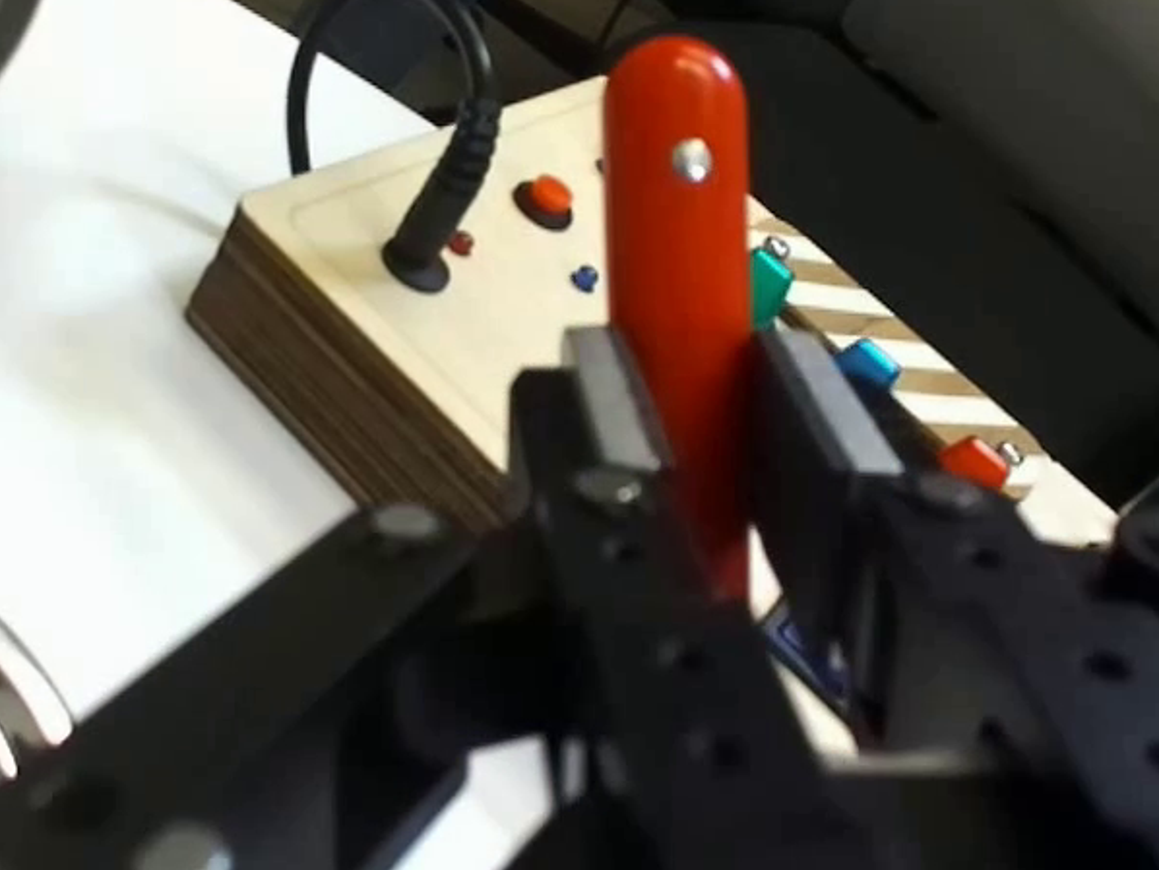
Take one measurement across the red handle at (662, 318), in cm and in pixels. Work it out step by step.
Real size ≈ 1.6 cm
Endpoints: (613, 320), (748, 317)
Size in pixels = √((748 - 613)² + (320 - 317)²) = 135 px
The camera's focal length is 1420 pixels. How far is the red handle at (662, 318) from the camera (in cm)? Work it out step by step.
Depth = focal length × real size / size in pixels = 1420 × 1.6 / 135 = 16.8 cm
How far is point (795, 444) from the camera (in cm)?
15.1
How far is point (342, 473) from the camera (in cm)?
26.6
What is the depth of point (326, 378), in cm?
26.3
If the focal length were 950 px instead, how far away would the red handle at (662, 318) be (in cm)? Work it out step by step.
Depth = focal length × real size / size in pixels = 950 × 1.6 / 135 = 11.3 cm
